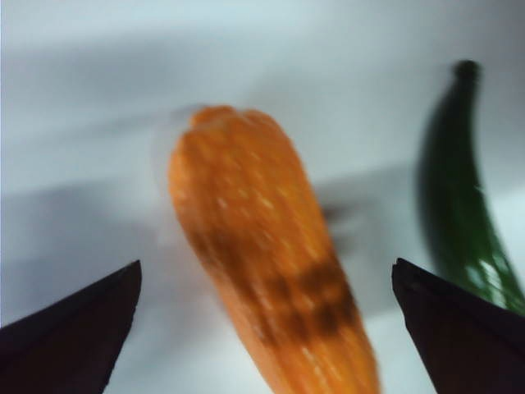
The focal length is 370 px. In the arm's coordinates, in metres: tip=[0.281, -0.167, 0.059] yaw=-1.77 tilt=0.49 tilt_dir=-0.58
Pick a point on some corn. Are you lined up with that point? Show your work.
Corn: pixel (262, 271)
Spot straight below the gripper: (268, 272)
Gap right in the picture ≈ -0.003 m
Gap up in the picture ≈ 0.001 m
Picture right, in the arm's axes = (cos(yaw), sin(yaw)) = (cos(-1.77), sin(-1.77)) = (-0.198, -0.980)
Picture up, in the arm's axes = (-sin(yaw), cos(yaw)) = (0.980, -0.198)
Move = gap right · picture right + gap up · picture up = -0.003 · (-0.198, -0.980) + 0.001 · (0.980, -0.198) = (0.002, 0.003) m
Target = tip + move = (0.281, -0.167) + (0.002, 0.003) = (0.283, -0.164) m
Length of the move = √(0.002² + 0.003²) = 0.004 m
Lined up (within 0.02 m)? 0.004 < 0.02, so yes
